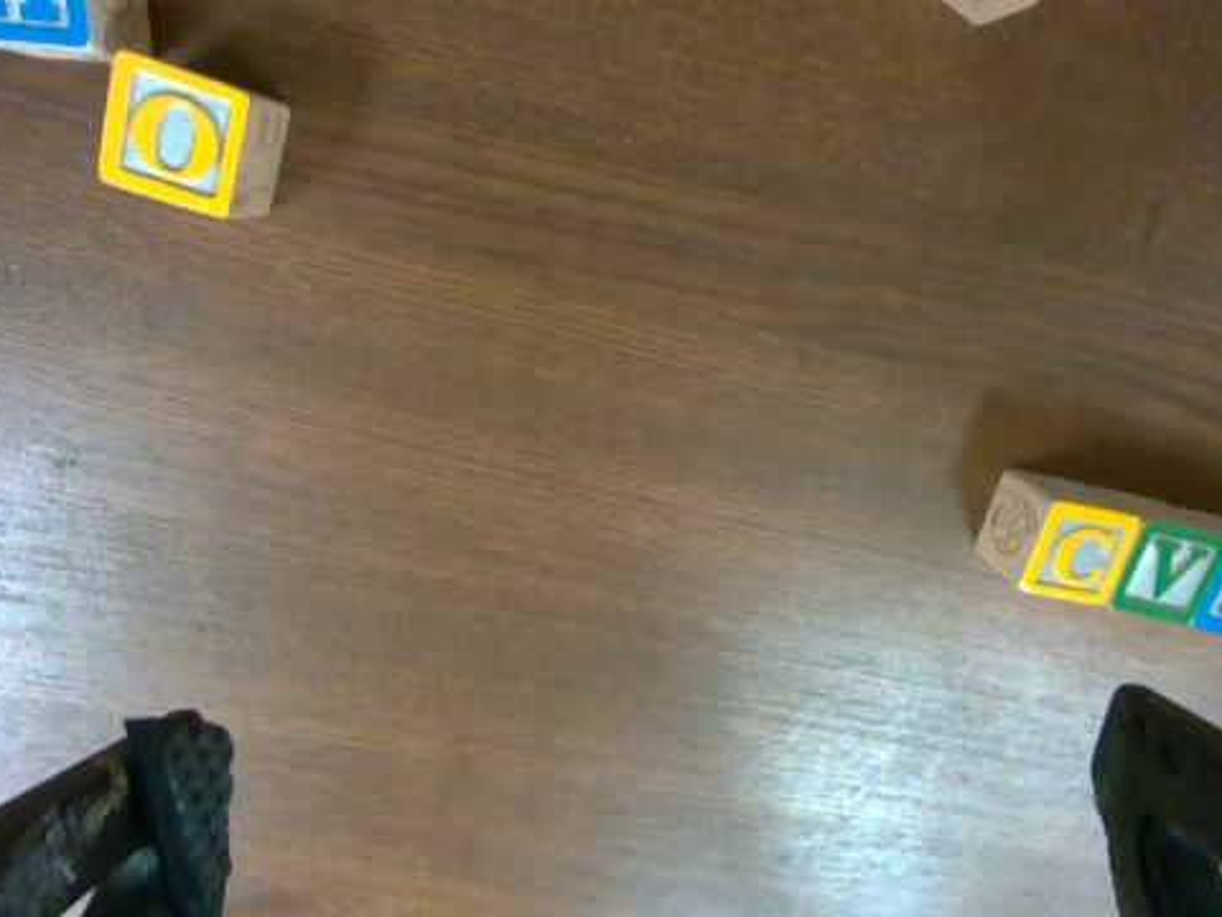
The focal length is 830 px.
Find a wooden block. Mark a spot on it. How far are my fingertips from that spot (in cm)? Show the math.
Where the fingertips would meet: pixel (629, 754), depth ≈ 9.5 cm
Wooden block: pixel (192, 143), depth ≈ 19.4 cm
Ahead = object depth - fingertip depth = 19.4 - 9.5 = 9.9 cm
Right of the fingertips ≈ -10.4 cm
Down from the fingertips ≈ -10.9 cm
Distance = √(ahead² + right² + down²) = √(9.9² + (-10.4)² + (-10.9)²) = 18.0 cm
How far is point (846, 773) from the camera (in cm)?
30.1
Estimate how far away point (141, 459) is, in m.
0.247
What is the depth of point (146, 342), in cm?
23.6
